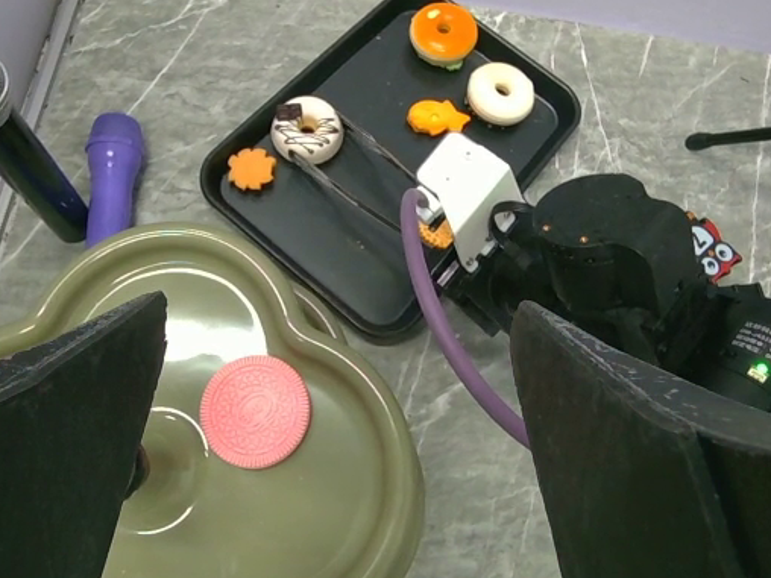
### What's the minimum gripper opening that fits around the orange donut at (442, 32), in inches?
2.8 inches

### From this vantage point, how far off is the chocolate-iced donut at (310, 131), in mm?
556 millimetres

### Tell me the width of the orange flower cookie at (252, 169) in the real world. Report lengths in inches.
1.6 inches

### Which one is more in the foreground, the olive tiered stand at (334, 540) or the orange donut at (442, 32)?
The olive tiered stand

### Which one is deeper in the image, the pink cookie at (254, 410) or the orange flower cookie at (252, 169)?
The orange flower cookie

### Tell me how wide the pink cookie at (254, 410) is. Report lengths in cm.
4.5 centimetres

